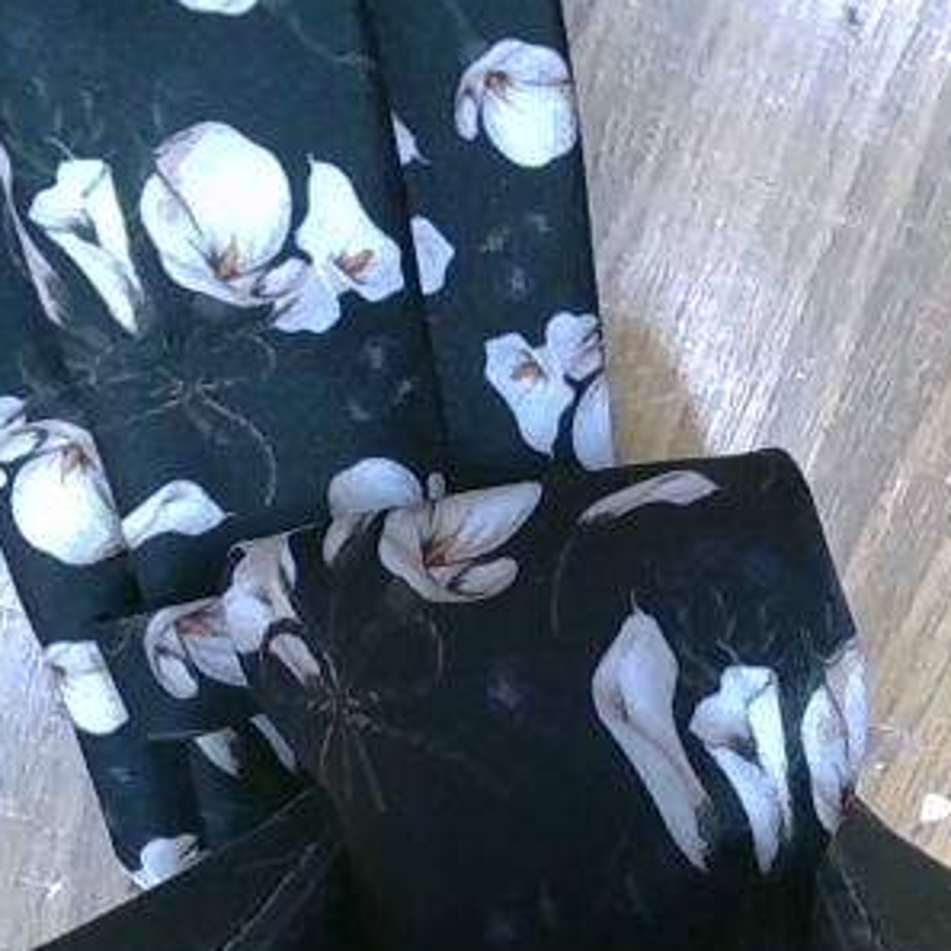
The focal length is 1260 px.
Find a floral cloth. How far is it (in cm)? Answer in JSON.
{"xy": [206, 123], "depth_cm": 11.5}
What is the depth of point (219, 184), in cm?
11.7
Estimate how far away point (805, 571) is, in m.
0.109
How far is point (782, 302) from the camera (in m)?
0.143
